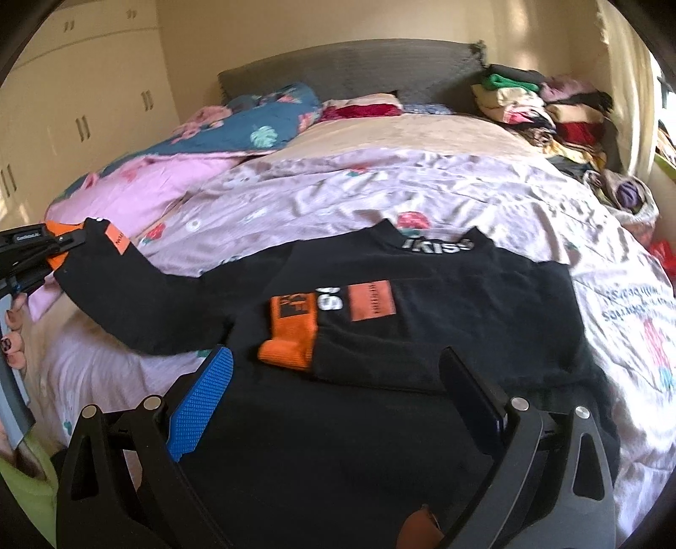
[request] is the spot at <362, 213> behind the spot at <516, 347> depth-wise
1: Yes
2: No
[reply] 1: Yes
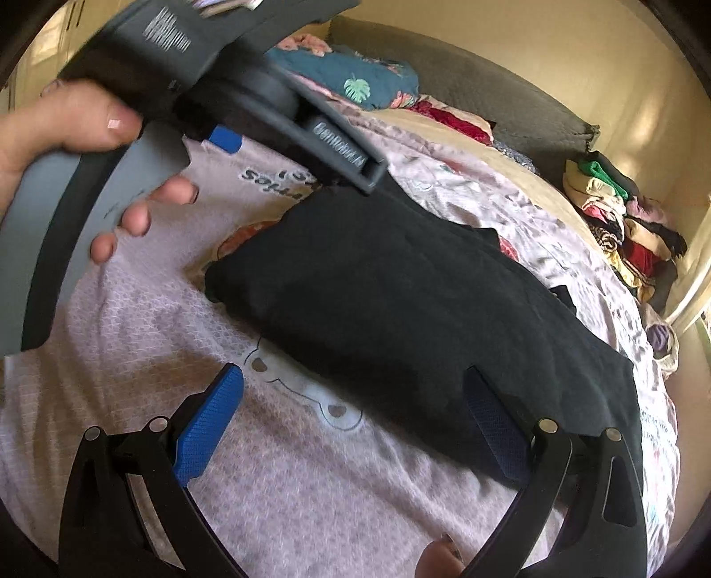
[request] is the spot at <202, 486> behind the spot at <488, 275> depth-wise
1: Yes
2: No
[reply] 2: No
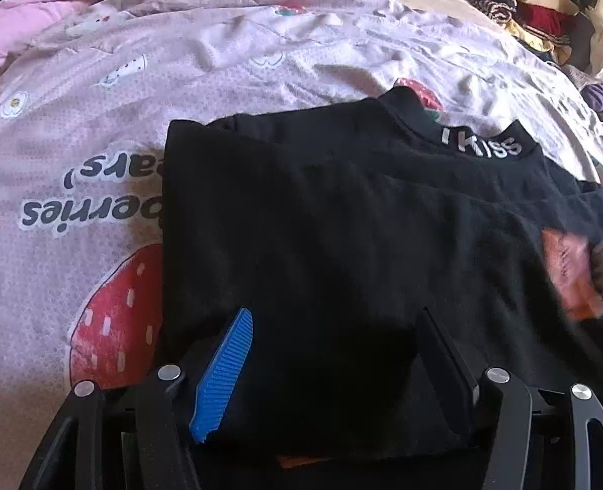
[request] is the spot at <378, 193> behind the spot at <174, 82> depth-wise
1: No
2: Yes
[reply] 1: No
